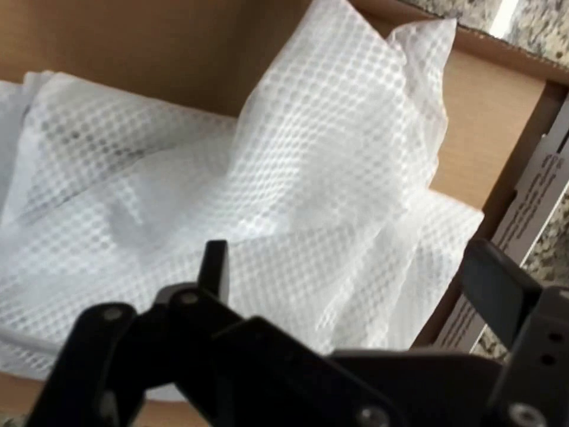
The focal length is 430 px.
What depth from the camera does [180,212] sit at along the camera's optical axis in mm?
235

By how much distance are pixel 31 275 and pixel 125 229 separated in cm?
6.4

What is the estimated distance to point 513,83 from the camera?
0.306 metres

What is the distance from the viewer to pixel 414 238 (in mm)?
291

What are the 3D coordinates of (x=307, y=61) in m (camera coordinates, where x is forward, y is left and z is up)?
(0.214, -0.011, 0.074)

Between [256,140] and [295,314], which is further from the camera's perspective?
[295,314]

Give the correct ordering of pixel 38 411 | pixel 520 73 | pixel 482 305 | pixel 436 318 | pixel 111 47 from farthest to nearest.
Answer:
pixel 436 318 > pixel 520 73 > pixel 111 47 > pixel 482 305 > pixel 38 411

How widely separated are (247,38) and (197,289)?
0.633 feet

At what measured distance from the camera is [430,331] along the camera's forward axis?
374 mm

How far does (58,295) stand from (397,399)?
0.742ft

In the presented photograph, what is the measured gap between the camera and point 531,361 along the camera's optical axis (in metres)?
0.087

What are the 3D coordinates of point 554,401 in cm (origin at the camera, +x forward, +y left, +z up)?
(7.4, -4.5, -3.1)

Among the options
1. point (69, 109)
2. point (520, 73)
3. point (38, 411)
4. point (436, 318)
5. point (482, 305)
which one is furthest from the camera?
point (436, 318)

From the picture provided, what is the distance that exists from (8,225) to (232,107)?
146mm

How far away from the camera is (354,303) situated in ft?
0.950

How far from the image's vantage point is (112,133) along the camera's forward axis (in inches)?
9.01

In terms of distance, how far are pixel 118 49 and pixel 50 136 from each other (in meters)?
0.075

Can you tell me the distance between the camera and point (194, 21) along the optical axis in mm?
255

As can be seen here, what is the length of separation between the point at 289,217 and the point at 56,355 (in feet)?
0.583

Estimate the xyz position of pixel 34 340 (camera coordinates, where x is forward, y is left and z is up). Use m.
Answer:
(0.264, 0.155, -0.079)

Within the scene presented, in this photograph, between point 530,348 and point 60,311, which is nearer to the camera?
point 530,348

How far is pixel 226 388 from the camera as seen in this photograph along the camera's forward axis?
9.7 centimetres

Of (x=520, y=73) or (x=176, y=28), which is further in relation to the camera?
(x=520, y=73)
